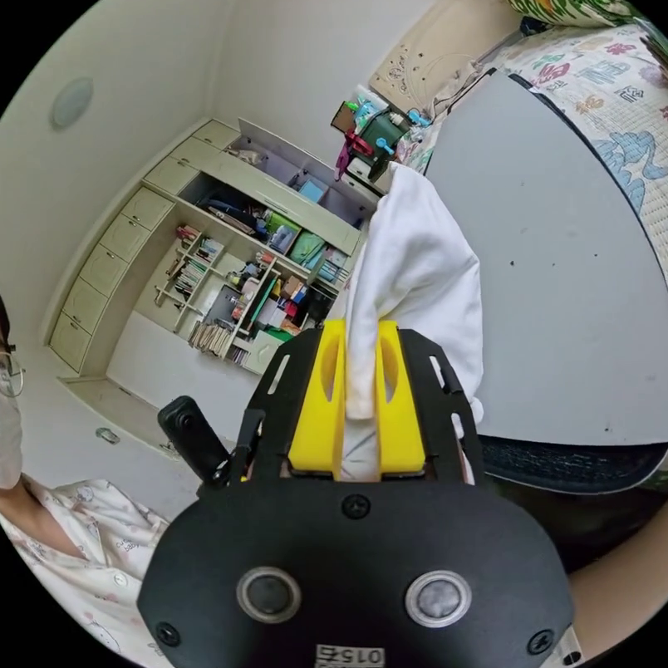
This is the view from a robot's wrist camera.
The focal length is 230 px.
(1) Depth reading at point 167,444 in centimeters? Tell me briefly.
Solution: Point 167,444 sits 187 cm from the camera.
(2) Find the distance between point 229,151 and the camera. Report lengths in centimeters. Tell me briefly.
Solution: In this image, the depth of point 229,151 is roughly 252 cm.
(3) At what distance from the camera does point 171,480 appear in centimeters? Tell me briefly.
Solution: From the viewpoint of this photo, point 171,480 is 148 cm away.
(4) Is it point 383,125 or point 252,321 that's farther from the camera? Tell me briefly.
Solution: Given point 383,125 and point 252,321, the farther one from the lens is point 252,321.
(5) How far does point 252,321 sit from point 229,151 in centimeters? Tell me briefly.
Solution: Measured point to point, point 229,151 and point 252,321 are 244 cm apart.
